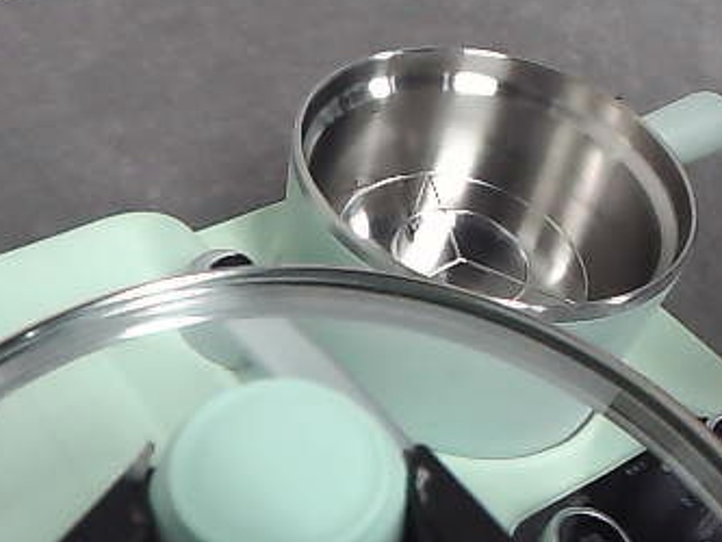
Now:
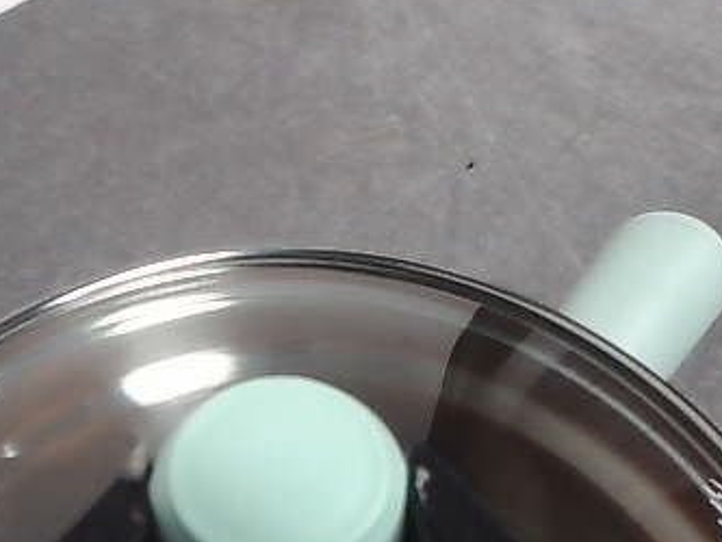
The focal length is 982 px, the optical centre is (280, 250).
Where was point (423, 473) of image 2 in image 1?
on the gripper
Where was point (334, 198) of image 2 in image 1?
hidden
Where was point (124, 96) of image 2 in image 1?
out of view
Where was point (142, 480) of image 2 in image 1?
on the gripper
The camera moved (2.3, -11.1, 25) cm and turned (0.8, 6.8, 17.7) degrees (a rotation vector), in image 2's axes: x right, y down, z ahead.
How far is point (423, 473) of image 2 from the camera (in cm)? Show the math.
Same point in image 1: it moves with the camera, so can't triangulate
Estimated depth ~ 11.1 cm
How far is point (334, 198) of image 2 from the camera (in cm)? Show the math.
Same point in image 1: hidden, so can't triangulate
Estimated depth ~ 44.3 cm
